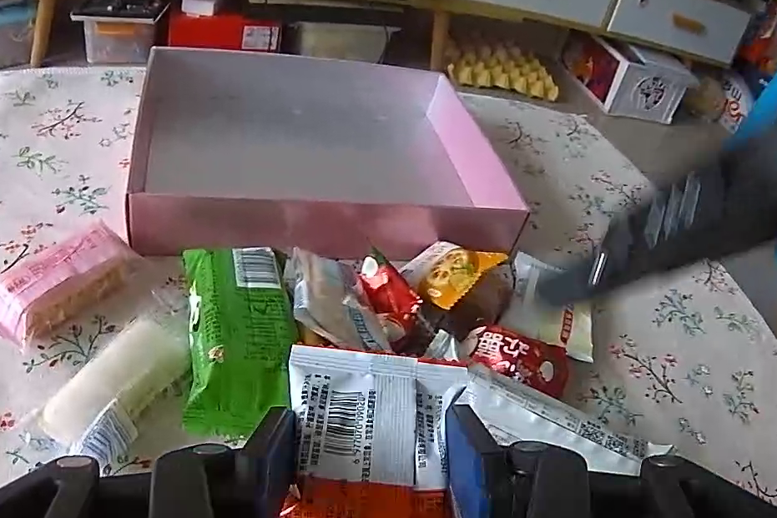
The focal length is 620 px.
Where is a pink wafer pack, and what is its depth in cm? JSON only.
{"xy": [56, 277], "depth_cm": 29.3}
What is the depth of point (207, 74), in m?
0.480
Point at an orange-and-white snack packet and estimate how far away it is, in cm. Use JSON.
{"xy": [366, 420], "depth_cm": 14.5}
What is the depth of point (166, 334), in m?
0.298
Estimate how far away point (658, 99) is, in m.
1.477
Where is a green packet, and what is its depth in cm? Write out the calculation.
Position in the image: (235, 335)
Edges: (189, 345), (292, 344)
Size in pixels = √((292 - 189)² + (345 - 344)²) = 103 px
Actual size ≈ 4.8 cm
Distance from the camera = focal length · actual size / size in pixels = 620 · 4.8 / 103 = 28.9 cm
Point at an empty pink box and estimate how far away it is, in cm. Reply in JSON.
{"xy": [325, 221], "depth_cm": 36.6}
